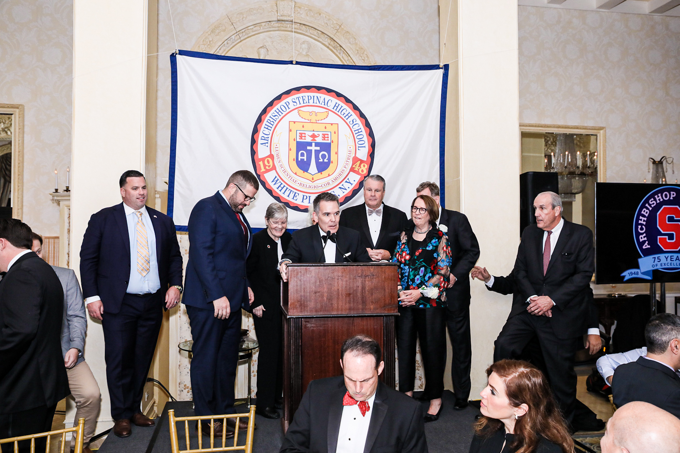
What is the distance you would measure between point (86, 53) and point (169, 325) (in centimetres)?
236

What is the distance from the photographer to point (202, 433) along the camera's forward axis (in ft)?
11.8

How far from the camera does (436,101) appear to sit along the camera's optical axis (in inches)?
180

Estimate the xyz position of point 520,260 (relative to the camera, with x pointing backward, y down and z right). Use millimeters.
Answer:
(-4012, 266, 1407)

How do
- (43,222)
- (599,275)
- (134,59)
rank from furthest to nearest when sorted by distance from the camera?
1. (43,222)
2. (599,275)
3. (134,59)

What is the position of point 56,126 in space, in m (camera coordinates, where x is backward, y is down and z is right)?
(-5.74, -1.12, -3.16)

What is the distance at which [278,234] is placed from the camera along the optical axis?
403cm

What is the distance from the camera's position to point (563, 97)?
6570mm

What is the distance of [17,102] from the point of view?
564 cm

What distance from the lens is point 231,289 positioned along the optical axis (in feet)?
11.3

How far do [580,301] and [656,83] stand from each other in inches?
183

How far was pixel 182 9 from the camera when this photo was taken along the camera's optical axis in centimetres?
527

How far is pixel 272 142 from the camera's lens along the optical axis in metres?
4.36

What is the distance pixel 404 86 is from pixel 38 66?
4.11m

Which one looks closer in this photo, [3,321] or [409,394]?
[3,321]

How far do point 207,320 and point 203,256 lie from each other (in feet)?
1.41

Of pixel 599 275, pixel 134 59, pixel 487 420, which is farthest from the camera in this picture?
pixel 599 275

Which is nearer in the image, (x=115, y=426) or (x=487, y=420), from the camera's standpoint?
(x=487, y=420)

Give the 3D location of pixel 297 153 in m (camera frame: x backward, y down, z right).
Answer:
(-4.42, -0.63, -0.37)

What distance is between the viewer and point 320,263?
2902mm

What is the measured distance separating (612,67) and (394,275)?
544 cm

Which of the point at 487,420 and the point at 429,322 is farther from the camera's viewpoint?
the point at 429,322

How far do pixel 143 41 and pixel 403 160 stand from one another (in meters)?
2.33
